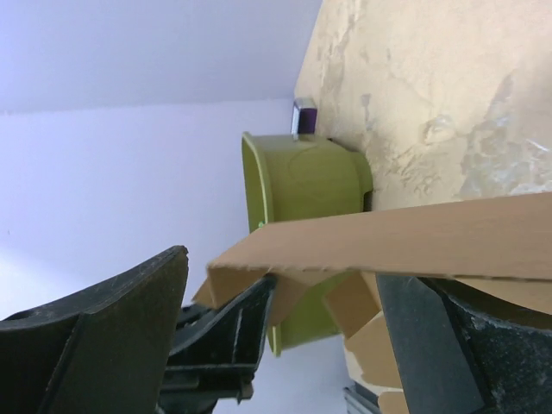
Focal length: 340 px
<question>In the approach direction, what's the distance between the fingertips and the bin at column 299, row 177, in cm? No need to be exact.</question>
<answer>26</answer>
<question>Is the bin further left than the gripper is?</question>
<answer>no</answer>
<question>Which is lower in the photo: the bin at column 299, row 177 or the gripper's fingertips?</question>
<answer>the gripper's fingertips</answer>
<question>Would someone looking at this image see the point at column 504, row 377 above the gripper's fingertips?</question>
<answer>no</answer>
